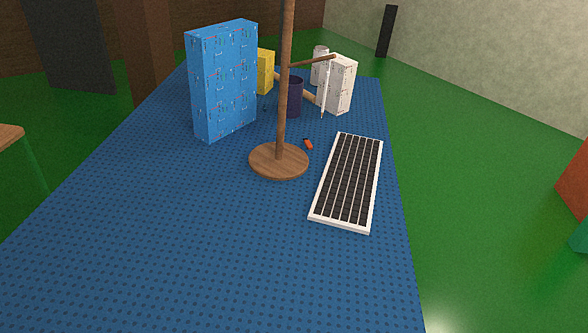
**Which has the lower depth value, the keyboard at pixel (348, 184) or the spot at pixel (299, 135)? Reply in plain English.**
The keyboard at pixel (348, 184) is in front.

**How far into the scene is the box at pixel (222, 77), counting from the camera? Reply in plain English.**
The box at pixel (222, 77) sits about 87.4 cm away.

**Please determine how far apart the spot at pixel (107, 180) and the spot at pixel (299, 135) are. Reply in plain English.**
About 49.6 cm, straight-line.

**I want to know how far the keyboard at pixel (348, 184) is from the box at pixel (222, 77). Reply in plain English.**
My estimate is 39.9 cm.

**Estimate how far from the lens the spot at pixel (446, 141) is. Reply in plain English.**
Somewhere near 265.4 cm.

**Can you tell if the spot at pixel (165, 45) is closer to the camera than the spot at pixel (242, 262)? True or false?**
False.

